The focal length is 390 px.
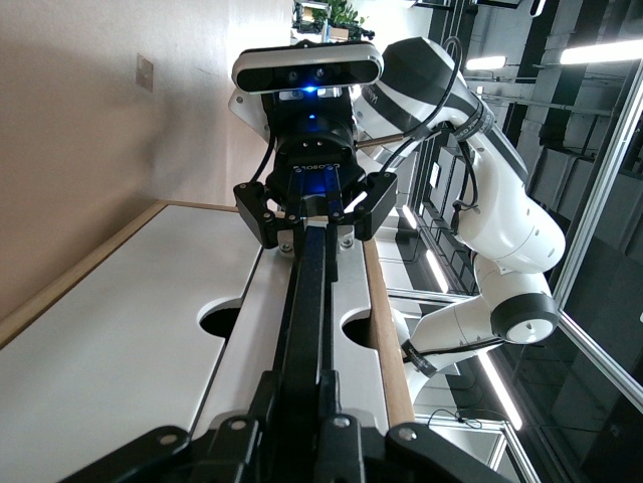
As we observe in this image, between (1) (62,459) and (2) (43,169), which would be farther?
(2) (43,169)

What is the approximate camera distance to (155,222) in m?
0.327

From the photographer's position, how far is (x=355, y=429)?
0.374ft

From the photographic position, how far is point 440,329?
2.339 feet

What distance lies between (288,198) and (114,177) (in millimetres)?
135

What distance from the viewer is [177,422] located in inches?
6.25

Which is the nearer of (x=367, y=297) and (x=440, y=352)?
(x=367, y=297)

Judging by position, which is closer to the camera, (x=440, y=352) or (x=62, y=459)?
(x=62, y=459)

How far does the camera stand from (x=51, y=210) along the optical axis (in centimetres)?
22.7

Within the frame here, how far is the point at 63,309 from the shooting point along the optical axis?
216mm

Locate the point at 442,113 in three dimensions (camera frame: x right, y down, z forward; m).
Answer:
(0.131, -0.147, 0.431)

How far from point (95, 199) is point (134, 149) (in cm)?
6.5

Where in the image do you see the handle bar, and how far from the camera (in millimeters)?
(309,301), 191 millimeters

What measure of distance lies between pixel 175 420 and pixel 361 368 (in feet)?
0.288

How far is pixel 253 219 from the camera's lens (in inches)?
10.75

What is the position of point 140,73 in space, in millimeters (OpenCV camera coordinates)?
(-149, -139, 312)

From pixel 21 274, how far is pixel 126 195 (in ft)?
0.385

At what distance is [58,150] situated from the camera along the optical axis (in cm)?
22.7
